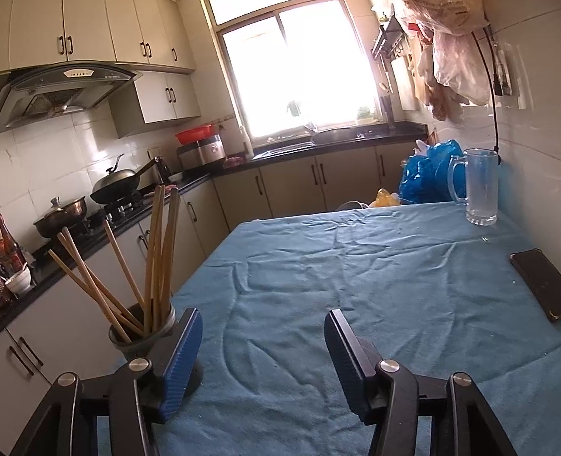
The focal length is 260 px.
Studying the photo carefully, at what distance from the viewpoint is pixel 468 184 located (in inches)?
17.59

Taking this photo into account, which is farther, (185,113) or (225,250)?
(185,113)

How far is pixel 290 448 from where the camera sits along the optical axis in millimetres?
169

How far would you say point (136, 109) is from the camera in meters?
1.427

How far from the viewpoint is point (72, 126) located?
1.164m

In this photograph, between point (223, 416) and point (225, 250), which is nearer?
point (223, 416)

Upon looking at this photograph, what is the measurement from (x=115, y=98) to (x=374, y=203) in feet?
5.879

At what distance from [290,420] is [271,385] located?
5.2 cm

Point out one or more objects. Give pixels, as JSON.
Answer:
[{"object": "cup", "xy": [140, 334]}, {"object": "black phone", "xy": [545, 286]}, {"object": "glass mug", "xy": [479, 186]}]

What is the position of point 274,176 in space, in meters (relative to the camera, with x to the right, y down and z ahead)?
(-0.036, -0.329, 1.637)

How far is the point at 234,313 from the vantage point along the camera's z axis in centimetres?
37.6

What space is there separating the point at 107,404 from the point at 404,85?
6.021 feet

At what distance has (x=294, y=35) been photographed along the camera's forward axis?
172.8 cm

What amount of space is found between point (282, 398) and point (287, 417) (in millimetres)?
24

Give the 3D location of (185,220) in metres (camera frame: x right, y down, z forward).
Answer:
(-0.542, -0.046, 1.430)

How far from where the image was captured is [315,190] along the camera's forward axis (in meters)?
1.609

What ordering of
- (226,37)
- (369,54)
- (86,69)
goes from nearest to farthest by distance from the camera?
(86,69) → (369,54) → (226,37)

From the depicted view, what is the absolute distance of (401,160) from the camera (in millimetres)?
1380
